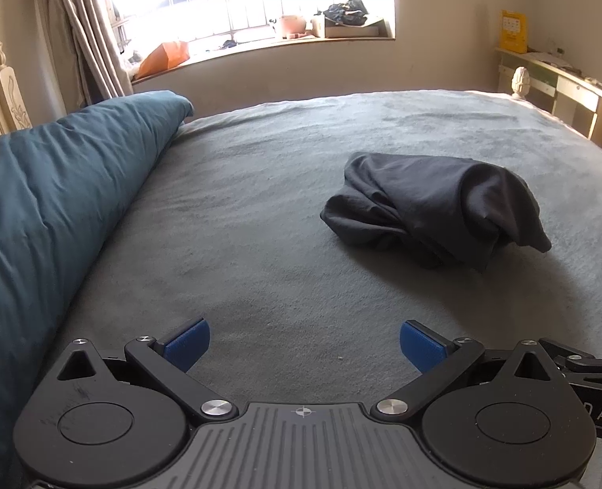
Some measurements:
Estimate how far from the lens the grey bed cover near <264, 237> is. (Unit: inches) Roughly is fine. 15 inches
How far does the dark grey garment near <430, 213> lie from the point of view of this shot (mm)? 240 millimetres
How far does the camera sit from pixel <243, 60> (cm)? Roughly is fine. 121 centimetres
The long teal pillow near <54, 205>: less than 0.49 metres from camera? yes
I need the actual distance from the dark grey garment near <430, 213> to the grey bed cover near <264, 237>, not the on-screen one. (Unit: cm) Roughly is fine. 21 centimetres
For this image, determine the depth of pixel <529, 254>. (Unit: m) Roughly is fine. 0.28 metres
